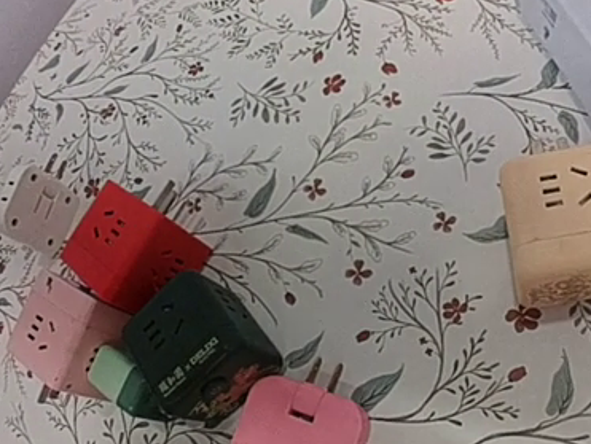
z offset the spot at (x=300, y=54) from the spot at (x=456, y=347) ... 12.4 cm.
camera range to the spot at (x=10, y=144) ... 50.1 cm.
extra camera distance the spot at (x=78, y=69) compared to the spot at (x=378, y=218) ... 19.5 cm.
farther of the spot at (x=456, y=144) and the spot at (x=402, y=42) ... The spot at (x=402, y=42).
